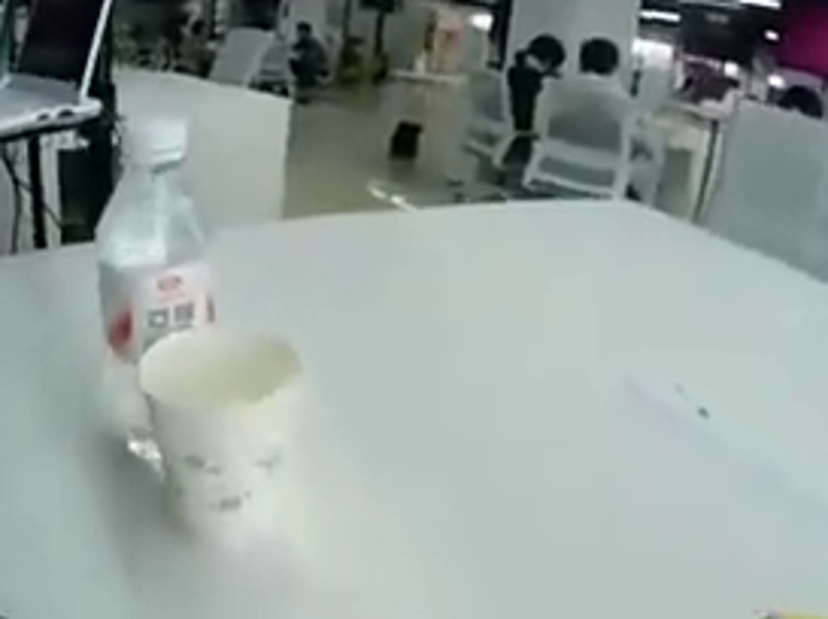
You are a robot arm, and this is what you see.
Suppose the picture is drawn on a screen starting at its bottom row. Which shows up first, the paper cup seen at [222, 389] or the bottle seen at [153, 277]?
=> The paper cup
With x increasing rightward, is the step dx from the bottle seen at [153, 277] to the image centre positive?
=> Yes
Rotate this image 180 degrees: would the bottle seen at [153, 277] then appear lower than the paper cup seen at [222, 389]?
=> Yes
